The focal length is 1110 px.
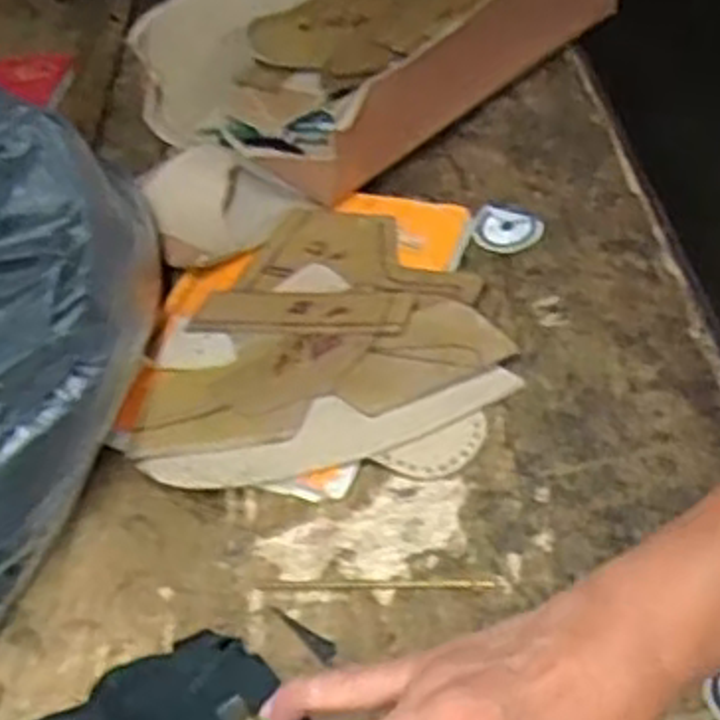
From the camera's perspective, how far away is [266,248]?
0.63m

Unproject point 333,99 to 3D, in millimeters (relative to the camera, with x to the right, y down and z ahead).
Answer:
(-17, -166, 702)

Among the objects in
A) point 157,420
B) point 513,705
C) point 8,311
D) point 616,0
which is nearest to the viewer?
point 513,705

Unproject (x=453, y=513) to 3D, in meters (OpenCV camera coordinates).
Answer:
(0.043, 0.070, 0.508)

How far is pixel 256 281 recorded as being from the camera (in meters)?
0.61

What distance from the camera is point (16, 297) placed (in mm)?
458

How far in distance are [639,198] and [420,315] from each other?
156mm

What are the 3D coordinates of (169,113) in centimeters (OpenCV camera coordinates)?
(-12.8, -16.5, 74.2)

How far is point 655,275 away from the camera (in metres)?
0.58

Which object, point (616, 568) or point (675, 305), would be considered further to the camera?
point (675, 305)

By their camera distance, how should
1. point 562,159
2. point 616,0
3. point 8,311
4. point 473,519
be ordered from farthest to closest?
point 616,0, point 562,159, point 473,519, point 8,311

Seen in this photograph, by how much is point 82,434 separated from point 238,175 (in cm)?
22.0

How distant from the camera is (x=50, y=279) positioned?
0.47 m

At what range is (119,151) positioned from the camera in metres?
0.76

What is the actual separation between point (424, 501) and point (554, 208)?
21.3 cm

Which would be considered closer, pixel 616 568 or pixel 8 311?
pixel 616 568

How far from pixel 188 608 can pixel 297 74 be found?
374mm

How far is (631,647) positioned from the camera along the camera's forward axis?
35.9 centimetres

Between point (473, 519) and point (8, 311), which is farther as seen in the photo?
point (473, 519)

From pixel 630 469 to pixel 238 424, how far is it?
0.19 metres

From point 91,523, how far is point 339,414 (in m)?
0.13

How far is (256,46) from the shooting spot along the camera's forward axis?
28.83 inches

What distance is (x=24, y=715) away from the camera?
47.7 centimetres
